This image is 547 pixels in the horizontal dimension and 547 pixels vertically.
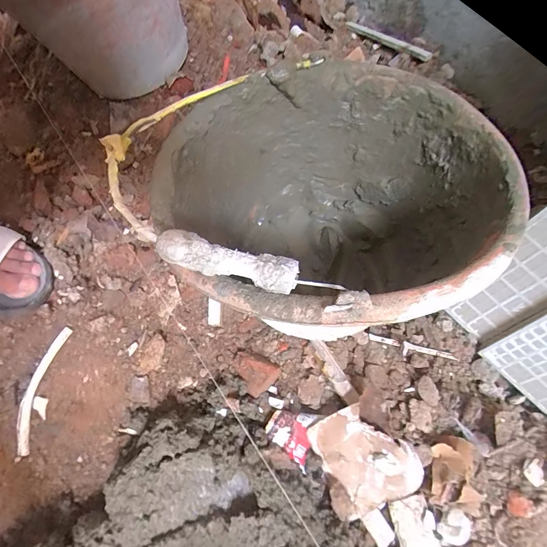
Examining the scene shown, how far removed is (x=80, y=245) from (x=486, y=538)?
0.604 m

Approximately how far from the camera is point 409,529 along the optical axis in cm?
33.5

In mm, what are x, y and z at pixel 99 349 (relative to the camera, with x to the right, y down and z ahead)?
(-219, 96, 408)

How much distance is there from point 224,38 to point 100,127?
279 millimetres

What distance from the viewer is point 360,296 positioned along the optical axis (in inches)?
7.57

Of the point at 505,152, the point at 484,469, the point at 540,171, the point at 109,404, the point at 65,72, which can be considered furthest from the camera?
the point at 65,72

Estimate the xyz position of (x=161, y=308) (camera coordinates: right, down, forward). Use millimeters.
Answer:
(-149, 46, 429)

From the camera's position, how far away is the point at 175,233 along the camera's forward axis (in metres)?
0.191

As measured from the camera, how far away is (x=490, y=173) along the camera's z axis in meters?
0.274

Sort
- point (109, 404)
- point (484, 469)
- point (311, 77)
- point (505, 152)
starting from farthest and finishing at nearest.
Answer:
point (109, 404) → point (484, 469) → point (311, 77) → point (505, 152)

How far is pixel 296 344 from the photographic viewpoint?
0.411 metres

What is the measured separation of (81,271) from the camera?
17.85 inches

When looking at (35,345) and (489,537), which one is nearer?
(489,537)

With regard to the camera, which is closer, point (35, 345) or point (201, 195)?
point (201, 195)

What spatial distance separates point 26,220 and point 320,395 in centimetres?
48.8

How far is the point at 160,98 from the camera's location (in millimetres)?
534

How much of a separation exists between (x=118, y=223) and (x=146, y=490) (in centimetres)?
33.3

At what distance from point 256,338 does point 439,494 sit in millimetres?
259

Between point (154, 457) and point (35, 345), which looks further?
point (35, 345)

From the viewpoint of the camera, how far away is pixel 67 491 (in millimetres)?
358

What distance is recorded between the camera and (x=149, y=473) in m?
0.324

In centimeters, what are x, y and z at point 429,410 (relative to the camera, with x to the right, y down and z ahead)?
(18.1, 15.9, 37.5)

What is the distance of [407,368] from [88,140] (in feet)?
1.884
